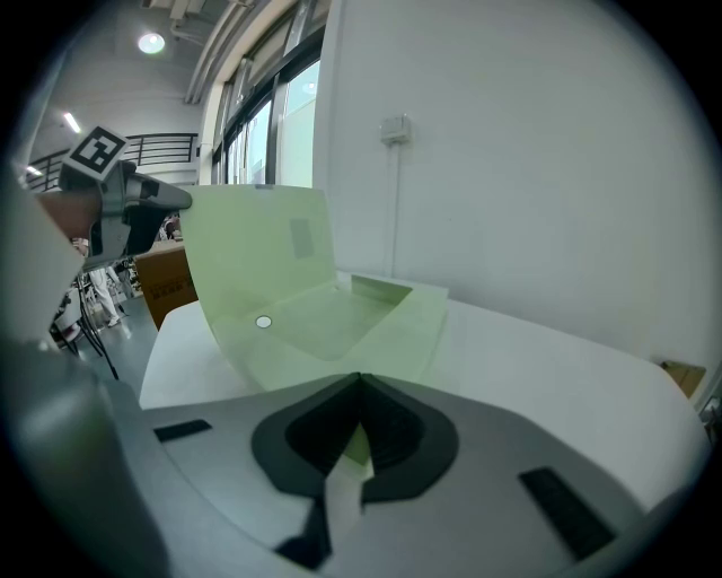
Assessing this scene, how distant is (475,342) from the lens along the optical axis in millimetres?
247

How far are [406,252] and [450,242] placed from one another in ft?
0.46

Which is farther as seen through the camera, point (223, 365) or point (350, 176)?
point (350, 176)

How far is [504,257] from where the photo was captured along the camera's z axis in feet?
1.19

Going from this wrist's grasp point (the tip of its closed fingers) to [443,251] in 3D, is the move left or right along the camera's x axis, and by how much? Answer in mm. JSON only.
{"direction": "right", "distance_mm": 236}

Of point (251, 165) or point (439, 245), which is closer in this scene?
point (439, 245)

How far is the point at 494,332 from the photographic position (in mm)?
268

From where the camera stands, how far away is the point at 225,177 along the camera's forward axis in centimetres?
206.6

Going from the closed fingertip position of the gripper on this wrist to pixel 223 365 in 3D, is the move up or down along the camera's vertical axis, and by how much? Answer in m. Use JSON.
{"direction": "down", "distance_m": 0.059}

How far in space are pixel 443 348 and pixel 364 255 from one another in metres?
0.45

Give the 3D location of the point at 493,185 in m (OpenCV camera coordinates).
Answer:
(0.331, -0.263, 0.330)

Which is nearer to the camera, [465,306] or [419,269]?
[465,306]

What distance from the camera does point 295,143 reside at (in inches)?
43.06

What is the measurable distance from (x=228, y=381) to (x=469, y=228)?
1.929 ft

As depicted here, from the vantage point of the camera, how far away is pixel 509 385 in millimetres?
159

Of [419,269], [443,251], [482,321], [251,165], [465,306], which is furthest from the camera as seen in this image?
[251,165]

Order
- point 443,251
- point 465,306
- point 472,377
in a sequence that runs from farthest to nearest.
point 443,251
point 465,306
point 472,377

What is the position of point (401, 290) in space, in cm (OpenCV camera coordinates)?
(7.5, 0.5, 33.9)

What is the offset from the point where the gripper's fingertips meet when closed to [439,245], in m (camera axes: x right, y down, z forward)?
(0.225, -0.177, 0.352)

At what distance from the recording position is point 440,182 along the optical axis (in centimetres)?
40.5

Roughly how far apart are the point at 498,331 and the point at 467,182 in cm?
37.8

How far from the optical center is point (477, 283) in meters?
0.42

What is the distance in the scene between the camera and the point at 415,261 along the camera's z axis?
51.4 centimetres

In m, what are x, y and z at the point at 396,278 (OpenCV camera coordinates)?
(0.109, -0.033, 0.567)

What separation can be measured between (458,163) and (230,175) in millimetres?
3162

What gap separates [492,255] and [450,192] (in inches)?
8.08

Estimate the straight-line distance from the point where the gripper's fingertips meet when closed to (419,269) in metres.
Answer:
0.46
